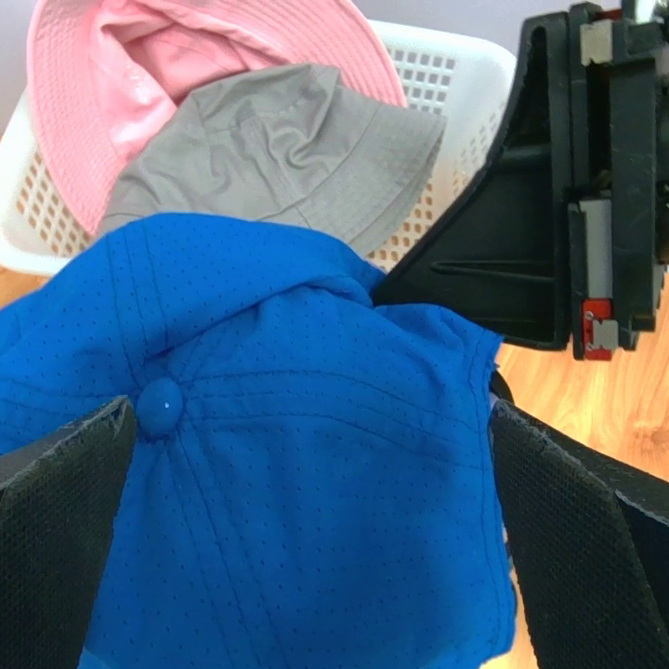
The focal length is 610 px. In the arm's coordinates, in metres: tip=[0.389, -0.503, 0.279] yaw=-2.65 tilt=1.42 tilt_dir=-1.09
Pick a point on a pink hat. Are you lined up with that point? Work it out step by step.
Pink hat: pixel (121, 52)
Where the gripper would land if lowered vertically: (283, 586)
Offset right in the image: about -0.132 m
Offset up in the image: about 0.338 m
Image right, in the arm's axes = (cos(yaw), sin(yaw)) = (cos(-2.65), sin(-2.65)) = (-0.882, -0.472)
Image up, in the arm's axes = (-sin(yaw), cos(yaw)) = (0.472, -0.882)
Move = offset right * image right + offset up * image up = -0.132 * (-0.882, -0.472) + 0.338 * (0.472, -0.882) = (0.276, -0.236) m
Target = tip + move = (0.389, -0.503) + (0.276, -0.236) = (0.665, -0.739) m
Length of the move = sqrt(0.276^2 + (-0.236)^2) = 0.363 m
Lined up (within 0.02 m)? 0.363 >= 0.02, so no
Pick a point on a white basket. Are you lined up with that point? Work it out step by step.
White basket: pixel (455, 68)
Where the gripper would land if lowered vertically: (283, 586)
Offset right in the image: about 0.123 m
Offset up in the image: about 0.376 m
Image right, in the arm's axes = (cos(yaw), sin(yaw)) = (cos(-2.65), sin(-2.65)) = (-0.882, -0.472)
Image up, in the arm's axes = (-sin(yaw), cos(yaw)) = (0.472, -0.882)
Move = offset right * image right + offset up * image up = 0.123 * (-0.882, -0.472) + 0.376 * (0.472, -0.882) = (0.069, -0.390) m
Target = tip + move = (0.389, -0.503) + (0.069, -0.390) = (0.458, -0.893) m
Length of the move = sqrt(0.069^2 + (-0.390)^2) = 0.396 m
Lined up (within 0.02 m)? 0.396 >= 0.02, so no
